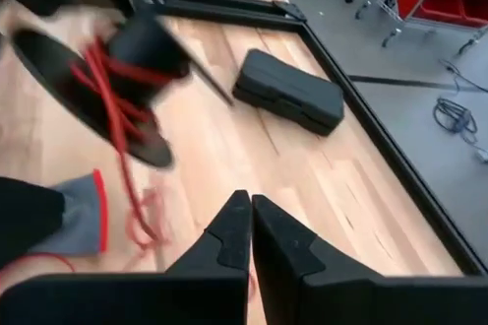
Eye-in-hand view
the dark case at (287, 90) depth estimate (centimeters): 43.6
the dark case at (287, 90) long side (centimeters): 15.5
